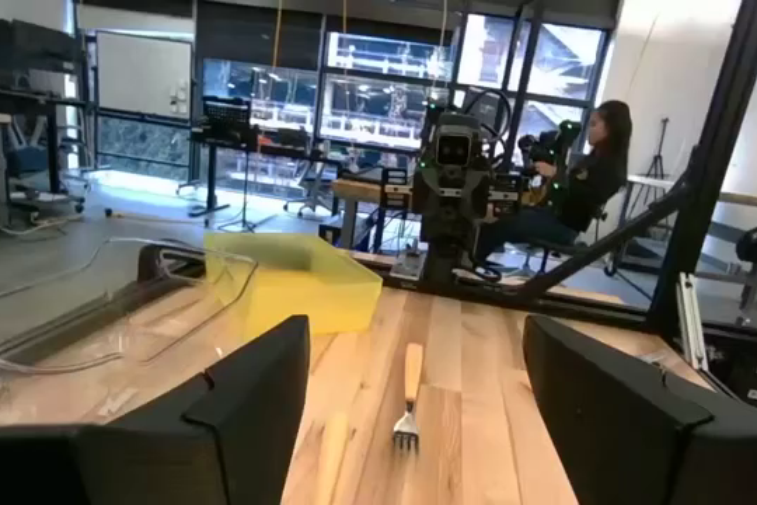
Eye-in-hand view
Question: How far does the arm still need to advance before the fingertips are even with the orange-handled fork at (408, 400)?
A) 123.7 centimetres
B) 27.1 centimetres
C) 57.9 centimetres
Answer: B)

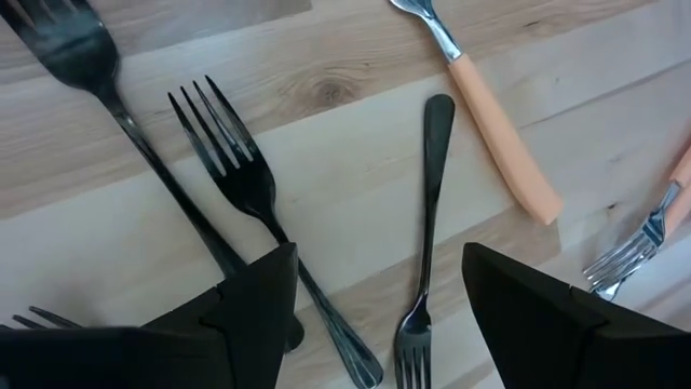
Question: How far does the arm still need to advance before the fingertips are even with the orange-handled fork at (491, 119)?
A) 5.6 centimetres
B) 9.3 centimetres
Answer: B)

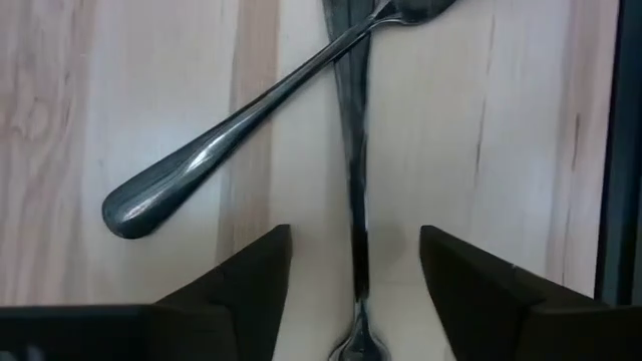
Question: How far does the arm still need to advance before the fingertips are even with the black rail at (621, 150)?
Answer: 1.9 centimetres

